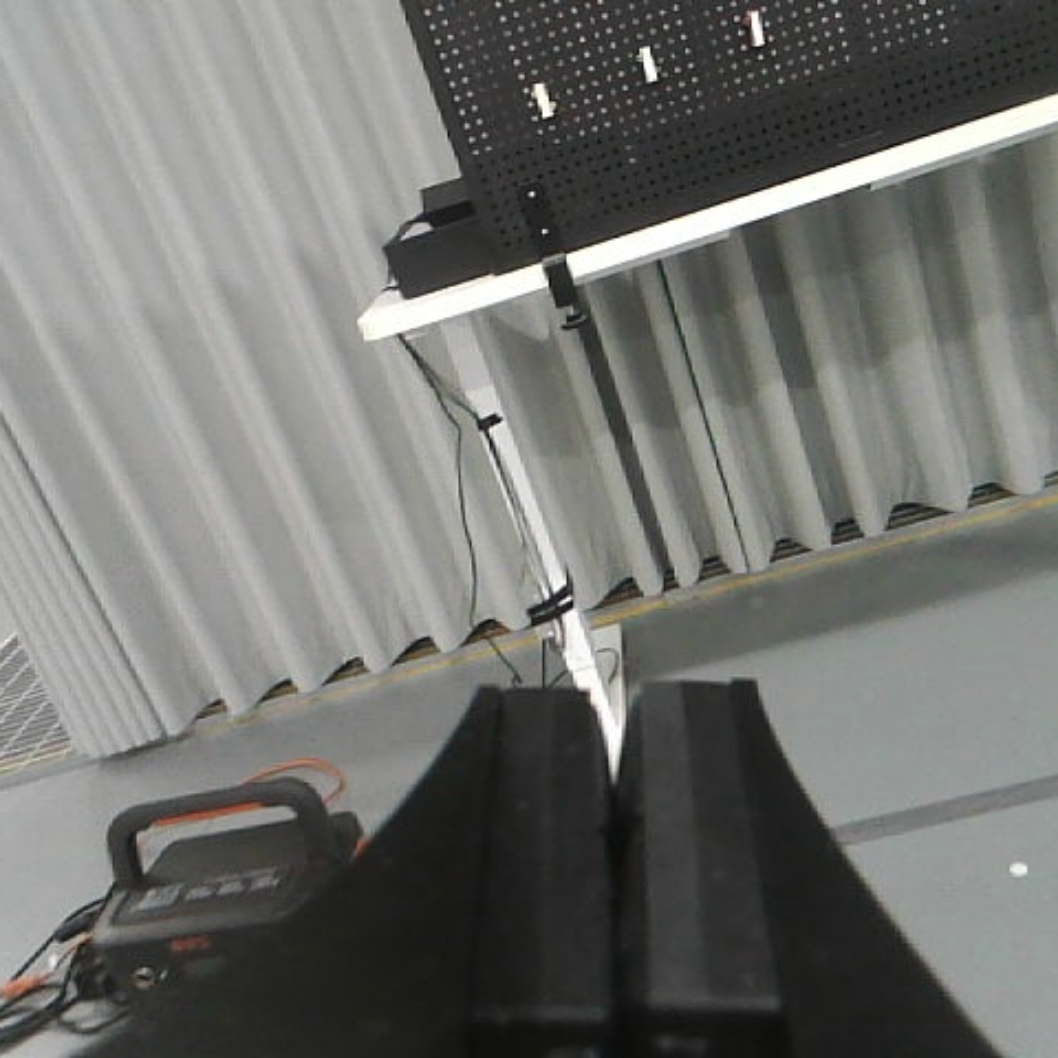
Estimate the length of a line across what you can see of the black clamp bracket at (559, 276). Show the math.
Physical size ≈ 17.6 cm
Edge pixels: (528, 186), (577, 327)
Size in pixels = √((577 - 528)² + (327 - 186)²) = 149 px
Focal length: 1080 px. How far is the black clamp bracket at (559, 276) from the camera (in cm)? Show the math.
Depth = focal length × physical size / size in pixels = 1080 × 17.6 / 149 = 127.6 cm
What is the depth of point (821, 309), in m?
1.990
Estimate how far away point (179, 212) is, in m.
1.963
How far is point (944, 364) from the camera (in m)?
2.069
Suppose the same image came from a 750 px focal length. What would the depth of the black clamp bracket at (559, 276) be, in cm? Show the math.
Depth = focal length × physical size / size in pixels = 750 × 17.6 / 149 = 88.6 cm
